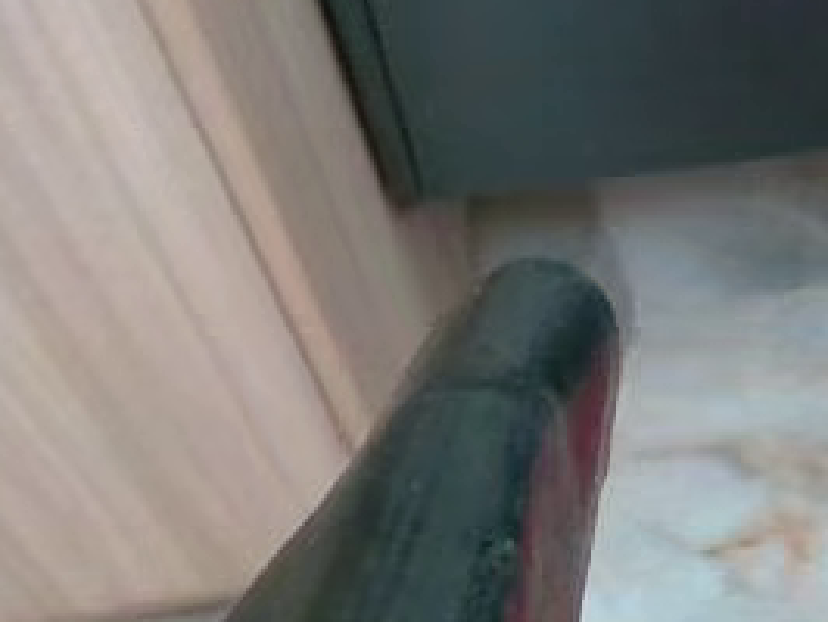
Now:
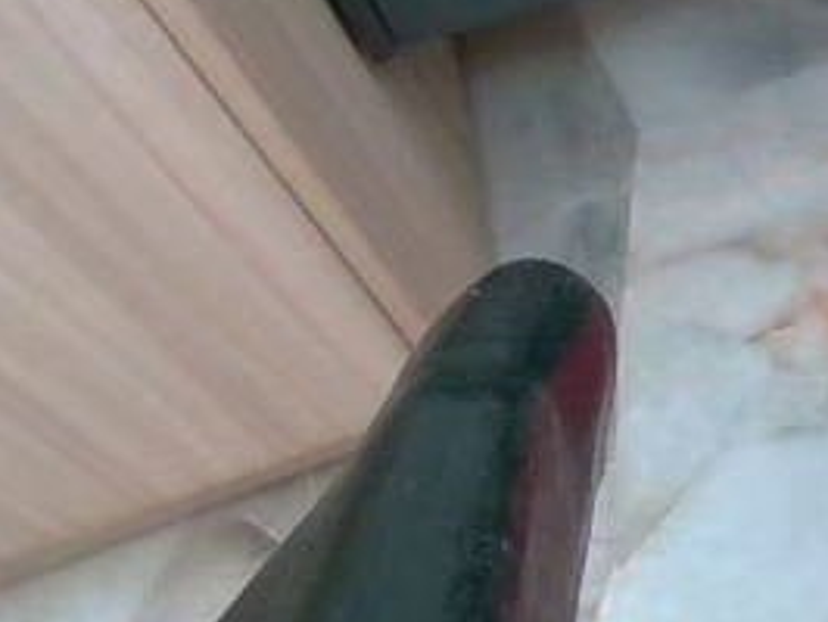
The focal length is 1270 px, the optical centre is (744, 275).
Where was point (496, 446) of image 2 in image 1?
on the gripper
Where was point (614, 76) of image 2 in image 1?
[622, 259]
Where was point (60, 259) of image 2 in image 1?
[45, 357]
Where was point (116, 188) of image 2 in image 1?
[122, 299]
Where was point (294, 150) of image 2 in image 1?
[309, 295]
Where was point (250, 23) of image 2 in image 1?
[296, 163]
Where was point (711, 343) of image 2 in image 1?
[669, 549]
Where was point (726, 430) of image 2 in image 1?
out of view
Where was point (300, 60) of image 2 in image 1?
[332, 203]
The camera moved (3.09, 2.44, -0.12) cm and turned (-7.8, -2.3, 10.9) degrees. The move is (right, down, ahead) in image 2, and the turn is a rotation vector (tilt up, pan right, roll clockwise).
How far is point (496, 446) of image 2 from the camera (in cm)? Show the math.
In image 1: it moves with the camera, so can't triangulate
Estimated depth ~ 7.0 cm
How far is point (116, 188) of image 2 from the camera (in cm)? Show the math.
In image 1: (122, 299)
Lens distortion: small
With the camera's turn undone = (122, 299) rotated by (7.8, 2.3, -10.9) degrees = (183, 238)
Parallax in x = 183 - 116 = 67 px
Pixels from centre = 183 - 744 = -561 px
Depth = (focal length * move right - pixels from centre * move ahead) / parallax = (1270 * 3.09 - (-561) * (-0.12)) / 67 = (3924.3 - 67.32) / 67 = 3856.98 / 67 = 57.6 cm
